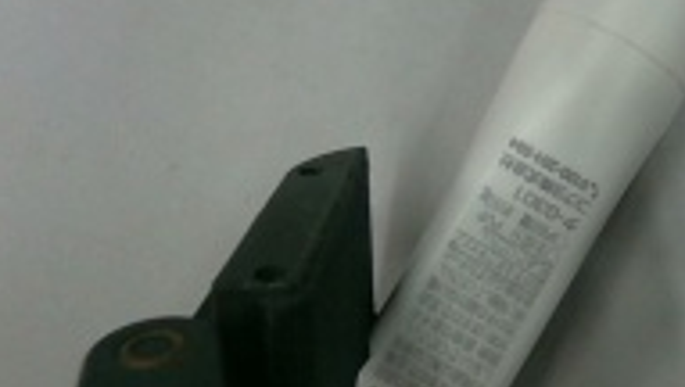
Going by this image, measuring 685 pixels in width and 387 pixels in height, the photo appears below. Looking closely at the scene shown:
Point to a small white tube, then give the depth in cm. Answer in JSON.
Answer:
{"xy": [554, 206], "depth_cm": 10.2}

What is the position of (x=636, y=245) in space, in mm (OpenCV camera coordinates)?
(47, 9, 120)

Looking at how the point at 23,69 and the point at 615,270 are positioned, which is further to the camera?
the point at 23,69

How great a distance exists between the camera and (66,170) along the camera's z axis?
5.61 inches

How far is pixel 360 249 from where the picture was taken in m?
0.095

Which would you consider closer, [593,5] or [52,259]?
[593,5]

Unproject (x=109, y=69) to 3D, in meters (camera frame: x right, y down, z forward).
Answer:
(-0.039, -0.022, 0.143)

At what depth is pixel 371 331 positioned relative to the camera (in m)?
0.098

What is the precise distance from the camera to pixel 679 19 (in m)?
0.099

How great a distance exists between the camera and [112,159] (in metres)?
0.141

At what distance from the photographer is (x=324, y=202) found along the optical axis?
8.7 centimetres

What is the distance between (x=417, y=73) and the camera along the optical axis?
0.130m

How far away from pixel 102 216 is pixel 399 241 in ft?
0.166

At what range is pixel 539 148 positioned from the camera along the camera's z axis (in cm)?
10.2
